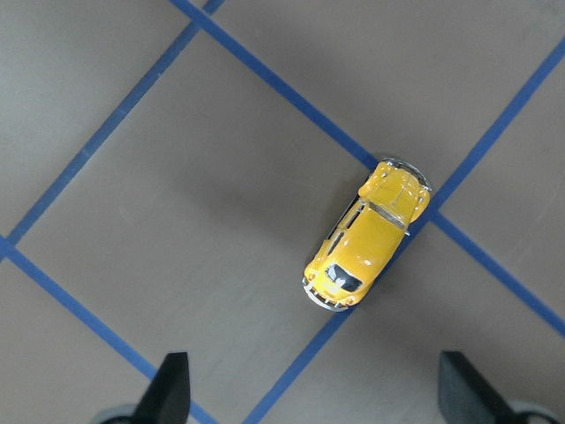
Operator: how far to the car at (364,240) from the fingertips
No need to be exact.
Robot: The gap is 14cm.
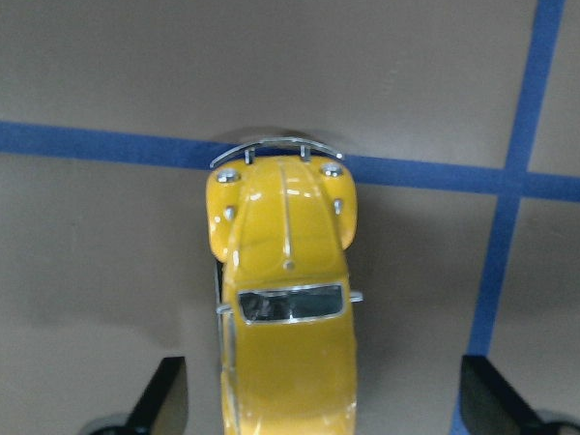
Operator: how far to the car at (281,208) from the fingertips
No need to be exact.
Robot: The gap is 6cm.
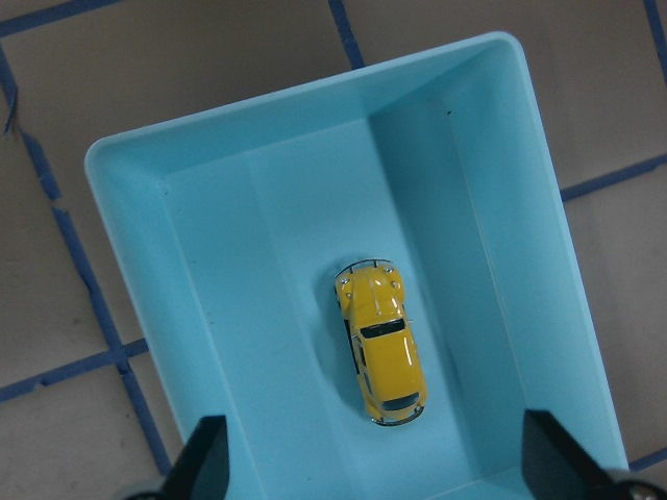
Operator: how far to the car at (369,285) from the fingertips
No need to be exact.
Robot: The gap is 18cm.
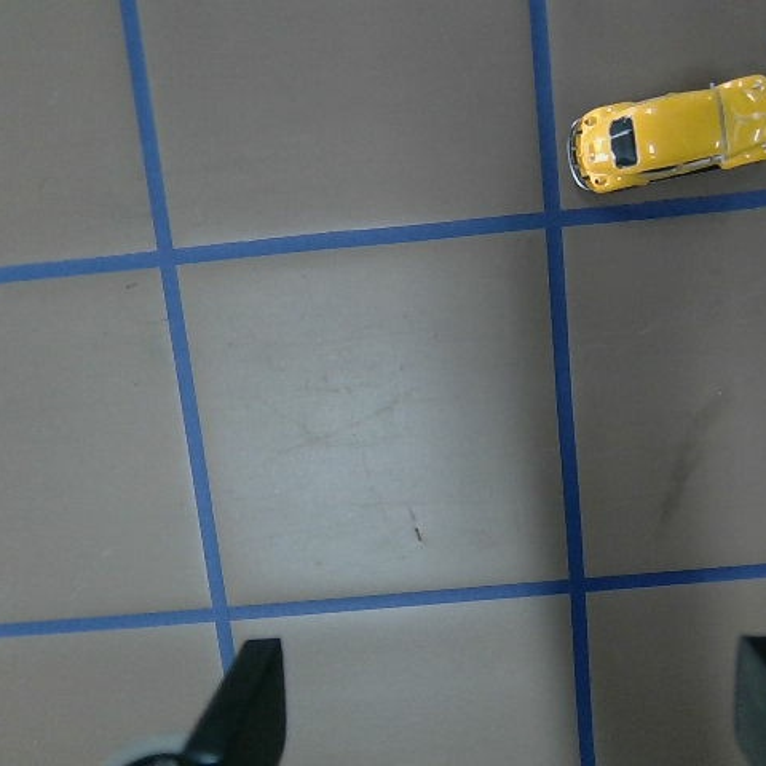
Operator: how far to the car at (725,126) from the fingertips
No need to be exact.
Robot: The gap is 35cm.
